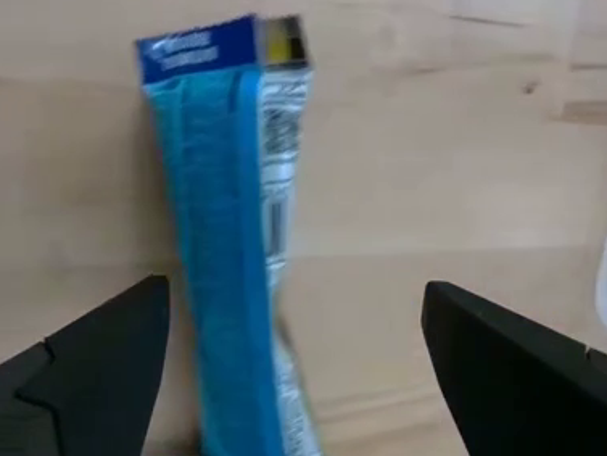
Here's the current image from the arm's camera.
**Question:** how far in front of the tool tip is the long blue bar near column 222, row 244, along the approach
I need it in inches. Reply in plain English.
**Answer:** 0.6 inches from the fingertips.

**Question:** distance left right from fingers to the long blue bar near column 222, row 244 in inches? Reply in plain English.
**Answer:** 0.7 inches left, approximately.

